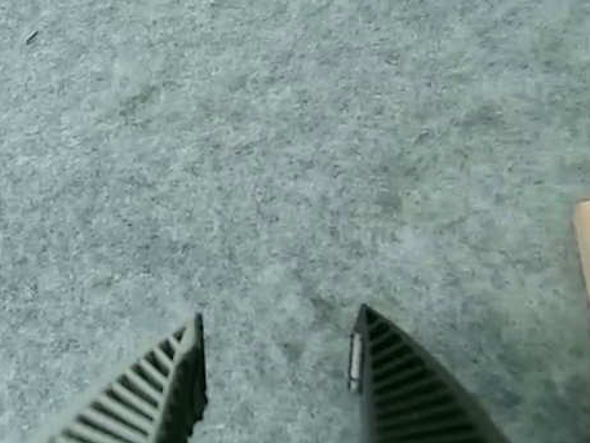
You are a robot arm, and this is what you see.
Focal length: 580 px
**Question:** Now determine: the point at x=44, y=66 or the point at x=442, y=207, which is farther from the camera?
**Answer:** The point at x=44, y=66.

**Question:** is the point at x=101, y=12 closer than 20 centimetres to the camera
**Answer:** No.

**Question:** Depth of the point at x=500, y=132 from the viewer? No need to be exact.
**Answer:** 19 centimetres.

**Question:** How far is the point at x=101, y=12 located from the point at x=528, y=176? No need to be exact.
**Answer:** 20 centimetres.

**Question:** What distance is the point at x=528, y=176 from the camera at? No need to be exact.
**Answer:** 18 centimetres.

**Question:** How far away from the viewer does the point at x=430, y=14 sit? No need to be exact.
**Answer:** 22 centimetres.

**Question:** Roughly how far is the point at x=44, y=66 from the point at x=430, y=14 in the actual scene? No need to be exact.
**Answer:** 17 centimetres.

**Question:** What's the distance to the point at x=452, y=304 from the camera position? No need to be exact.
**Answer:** 17 centimetres.

